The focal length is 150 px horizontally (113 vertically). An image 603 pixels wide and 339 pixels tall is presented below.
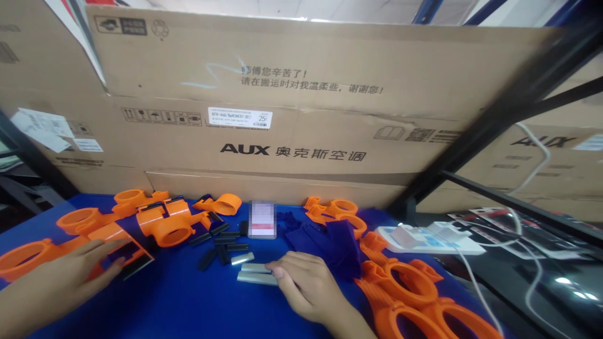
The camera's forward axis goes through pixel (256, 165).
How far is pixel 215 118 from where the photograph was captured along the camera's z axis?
351mm

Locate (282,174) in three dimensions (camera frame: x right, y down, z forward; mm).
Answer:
(82, 36, 467)

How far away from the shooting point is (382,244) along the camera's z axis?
0.37 meters

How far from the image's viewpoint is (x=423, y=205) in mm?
481

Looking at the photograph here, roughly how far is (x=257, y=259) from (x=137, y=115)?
526mm

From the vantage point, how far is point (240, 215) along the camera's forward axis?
474 millimetres

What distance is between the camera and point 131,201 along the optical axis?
0.47m

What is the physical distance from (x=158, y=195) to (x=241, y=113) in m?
0.45

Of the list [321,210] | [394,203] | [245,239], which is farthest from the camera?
[394,203]

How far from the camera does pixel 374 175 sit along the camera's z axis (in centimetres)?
44.9

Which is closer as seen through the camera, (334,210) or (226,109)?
(226,109)

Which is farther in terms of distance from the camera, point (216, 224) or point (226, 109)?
point (216, 224)

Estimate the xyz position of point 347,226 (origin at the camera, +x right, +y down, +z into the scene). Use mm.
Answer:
(225, 196, 371)

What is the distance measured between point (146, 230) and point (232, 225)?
0.21m

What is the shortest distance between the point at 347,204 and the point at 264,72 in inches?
21.27

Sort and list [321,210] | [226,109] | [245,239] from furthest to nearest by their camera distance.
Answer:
[321,210] > [245,239] > [226,109]

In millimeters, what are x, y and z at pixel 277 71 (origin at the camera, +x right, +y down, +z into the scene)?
(43, -249, 300)

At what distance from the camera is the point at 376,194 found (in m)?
0.50

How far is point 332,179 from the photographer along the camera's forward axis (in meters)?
0.47

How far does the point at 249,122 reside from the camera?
354 mm

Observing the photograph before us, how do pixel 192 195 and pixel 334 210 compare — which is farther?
pixel 192 195

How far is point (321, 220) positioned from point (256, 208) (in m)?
0.21

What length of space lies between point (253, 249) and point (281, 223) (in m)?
0.12
